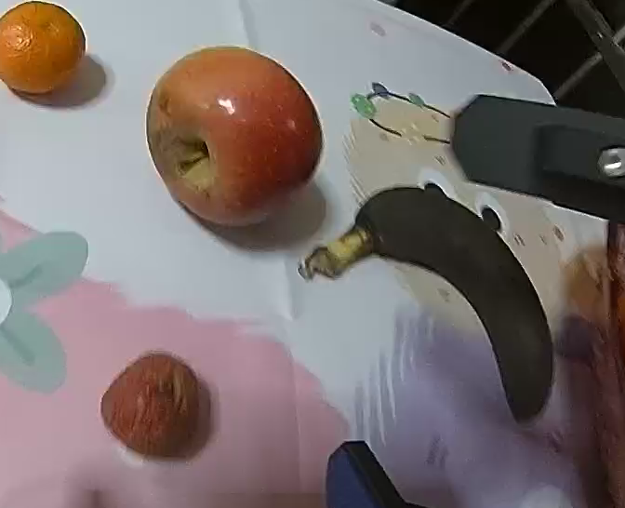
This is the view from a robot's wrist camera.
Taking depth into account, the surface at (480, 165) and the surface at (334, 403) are 13 cm apart.
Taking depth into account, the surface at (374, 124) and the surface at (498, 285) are 11 cm apart.
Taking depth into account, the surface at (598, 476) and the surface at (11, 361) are 31 cm apart.
